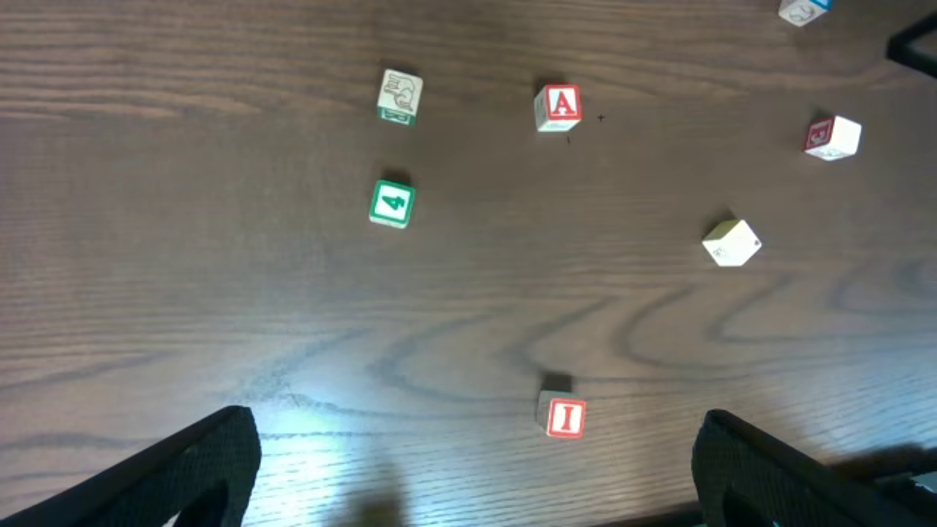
Of the red-bordered block at 567,409 and the cube at 734,243, the object farther from the gripper's fingertips is the cube.
To place the red-bordered block at 567,409 at the green block at 391,202, the robot would have to move it horizontally to the left in the image.
Toward the green block at 391,202, the red-bordered block at 567,409 must move in the image in this vertical direction: up.
